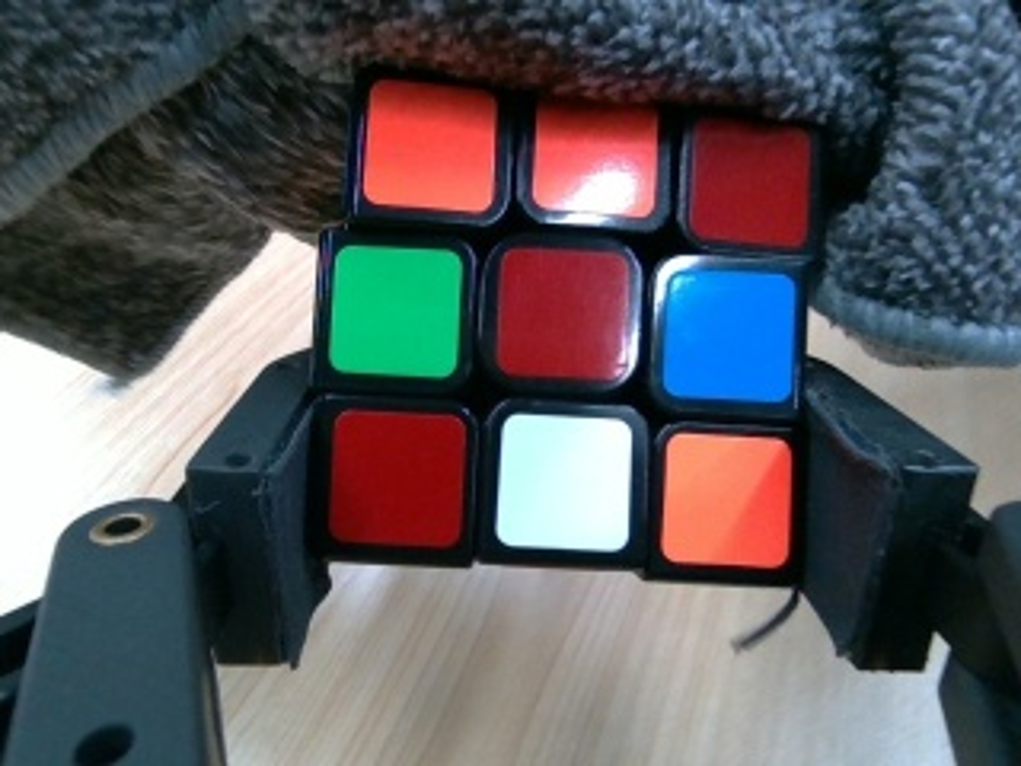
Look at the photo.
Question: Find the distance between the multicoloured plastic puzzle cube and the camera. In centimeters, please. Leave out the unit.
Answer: 8.6

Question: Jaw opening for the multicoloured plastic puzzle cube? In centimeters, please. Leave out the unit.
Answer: 6.1

